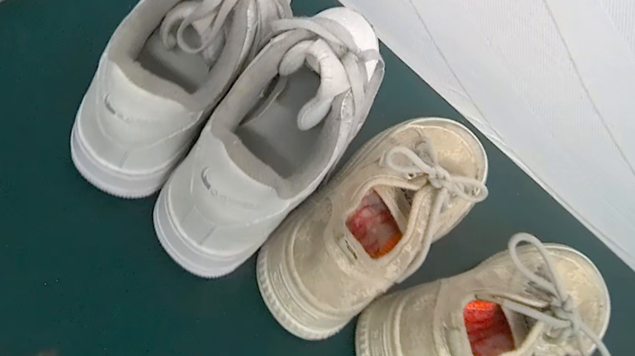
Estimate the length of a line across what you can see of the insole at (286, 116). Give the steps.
Physical size ≈ 4.5 cm
Opposite edges: (265, 97), (318, 143)
Apparent size = √((318 − 265)² + (143 − 97)²) = 70 px
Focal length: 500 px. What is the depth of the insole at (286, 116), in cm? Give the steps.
Depth = focal length × physical size / apparent size = 500 × 4.5 / 70 = 32.1 cm
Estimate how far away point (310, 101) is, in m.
0.322
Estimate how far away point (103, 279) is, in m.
0.309
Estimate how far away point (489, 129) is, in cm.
54.7
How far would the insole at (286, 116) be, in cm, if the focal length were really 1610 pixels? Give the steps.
Depth = focal length × physical size / apparent size = 1610 × 4.5 / 70 = 103.5 cm
